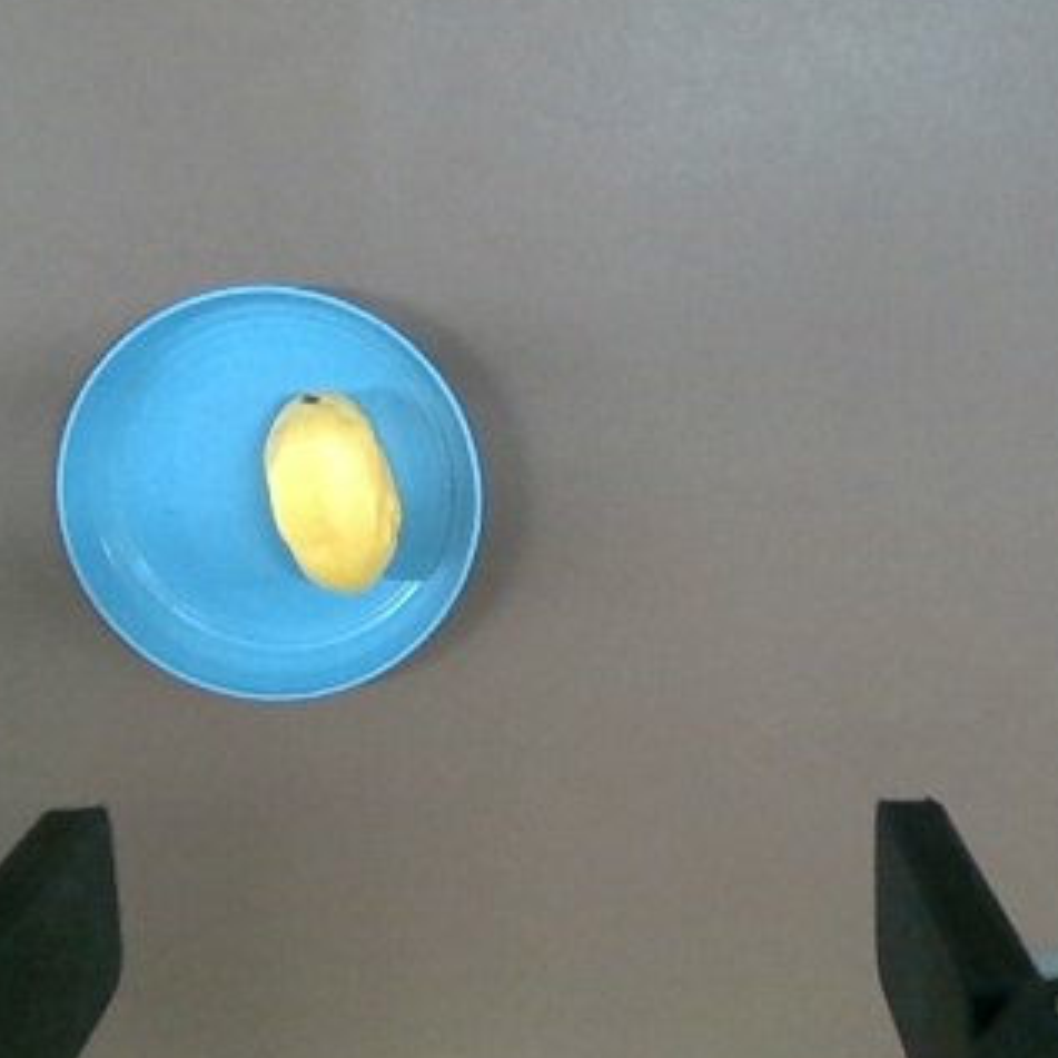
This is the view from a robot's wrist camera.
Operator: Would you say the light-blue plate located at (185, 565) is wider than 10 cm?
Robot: yes
